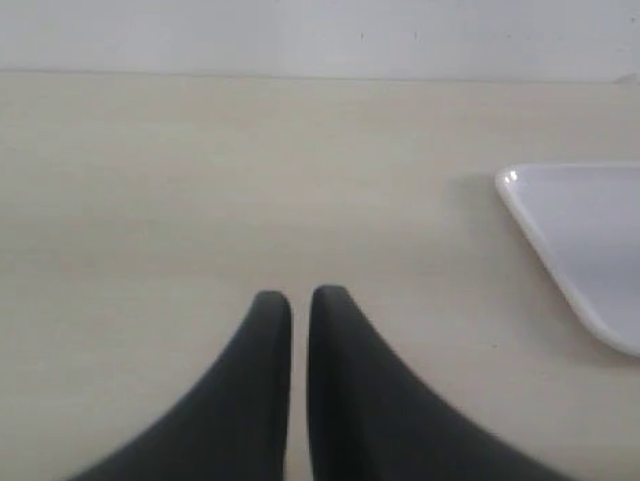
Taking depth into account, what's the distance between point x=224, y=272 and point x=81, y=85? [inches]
My estimate is 12.6 inches.
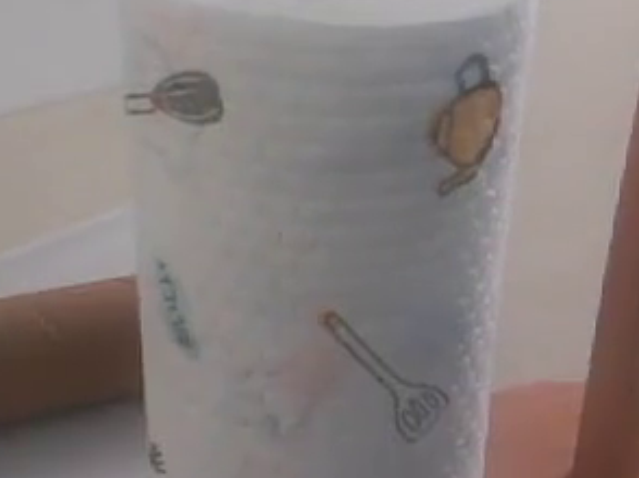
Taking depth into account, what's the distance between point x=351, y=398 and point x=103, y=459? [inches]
My estimate is 9.5 inches.
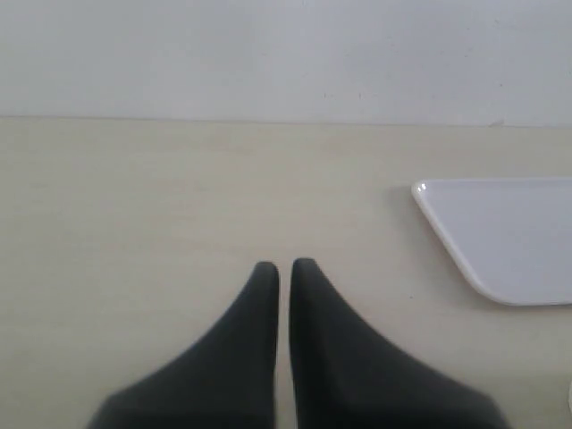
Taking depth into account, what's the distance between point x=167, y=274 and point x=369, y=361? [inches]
My estimate is 13.3 inches.
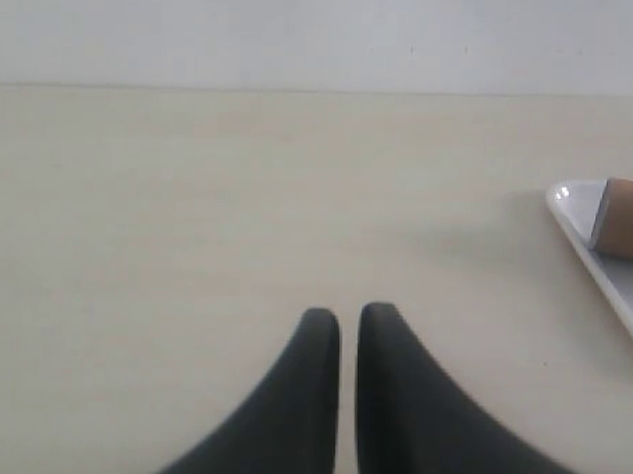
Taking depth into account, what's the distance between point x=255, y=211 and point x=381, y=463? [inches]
My estimate is 15.9 inches.
